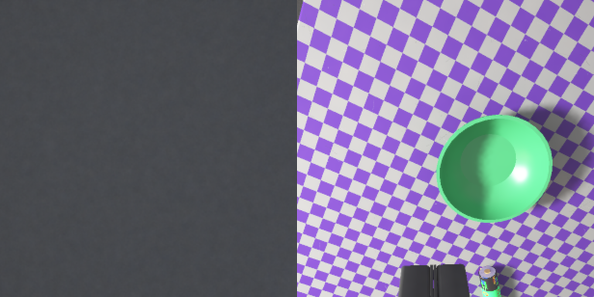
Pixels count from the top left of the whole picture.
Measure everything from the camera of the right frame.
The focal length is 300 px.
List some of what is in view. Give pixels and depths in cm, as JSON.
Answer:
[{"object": "battery", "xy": [491, 292], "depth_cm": 33.1}, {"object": "bowl", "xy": [494, 168], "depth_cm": 30.1}]

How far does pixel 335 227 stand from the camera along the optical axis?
1.042ft

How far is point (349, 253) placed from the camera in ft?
1.079

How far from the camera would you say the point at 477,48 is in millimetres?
271

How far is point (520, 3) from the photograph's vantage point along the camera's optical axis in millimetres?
262

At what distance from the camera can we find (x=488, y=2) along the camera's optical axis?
0.856 feet

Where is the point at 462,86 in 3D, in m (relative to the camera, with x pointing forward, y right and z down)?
(0.279, 0.014, -0.053)

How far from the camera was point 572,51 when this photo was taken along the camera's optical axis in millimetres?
276

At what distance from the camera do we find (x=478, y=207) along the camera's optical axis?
0.296 m

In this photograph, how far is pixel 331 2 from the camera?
10.03 inches

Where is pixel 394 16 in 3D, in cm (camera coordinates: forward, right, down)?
(26.0, -4.1, -10.4)
